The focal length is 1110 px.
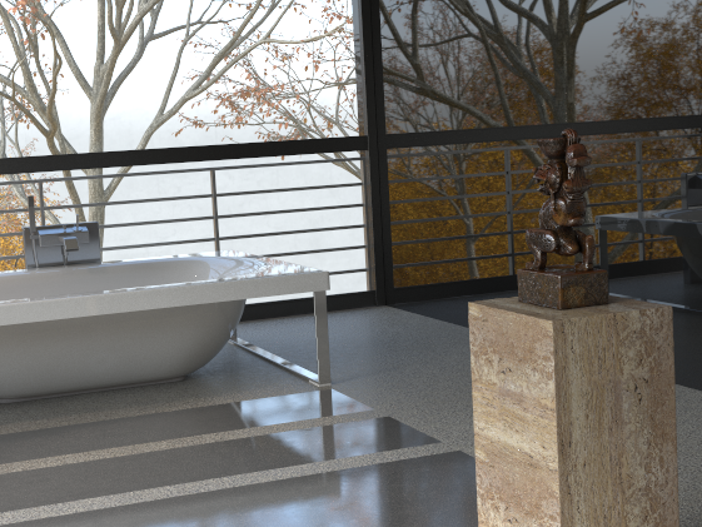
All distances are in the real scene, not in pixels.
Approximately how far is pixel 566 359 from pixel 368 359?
3.19m

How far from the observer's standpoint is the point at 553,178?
2419 mm

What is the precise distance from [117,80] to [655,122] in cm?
1566

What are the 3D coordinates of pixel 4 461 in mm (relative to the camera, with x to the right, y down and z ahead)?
(-1242, 711, 3902)

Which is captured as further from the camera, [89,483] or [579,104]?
[579,104]

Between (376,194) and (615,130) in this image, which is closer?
(615,130)

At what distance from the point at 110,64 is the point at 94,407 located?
14.8 meters

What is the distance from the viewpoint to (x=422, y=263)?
6.60m

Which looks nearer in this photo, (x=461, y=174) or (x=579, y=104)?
(x=579, y=104)

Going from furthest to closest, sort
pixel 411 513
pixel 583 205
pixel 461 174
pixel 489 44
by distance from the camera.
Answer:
1. pixel 461 174
2. pixel 489 44
3. pixel 411 513
4. pixel 583 205

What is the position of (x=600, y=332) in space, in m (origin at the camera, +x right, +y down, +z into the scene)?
(0.50, 0.14, 2.30)

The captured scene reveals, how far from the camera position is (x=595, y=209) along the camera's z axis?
506 centimetres

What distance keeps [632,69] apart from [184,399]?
234 centimetres

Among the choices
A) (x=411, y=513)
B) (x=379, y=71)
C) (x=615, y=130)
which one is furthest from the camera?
(x=379, y=71)

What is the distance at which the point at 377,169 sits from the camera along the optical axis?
701 centimetres

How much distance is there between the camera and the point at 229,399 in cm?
471

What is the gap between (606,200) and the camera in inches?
196

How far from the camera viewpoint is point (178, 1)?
27.2ft

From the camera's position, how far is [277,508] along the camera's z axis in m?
3.31

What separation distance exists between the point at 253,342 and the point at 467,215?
4.41 ft

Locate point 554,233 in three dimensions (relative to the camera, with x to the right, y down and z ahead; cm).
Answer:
(43, -7, 244)

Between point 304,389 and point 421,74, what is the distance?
2325 mm

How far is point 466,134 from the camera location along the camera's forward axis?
6004mm
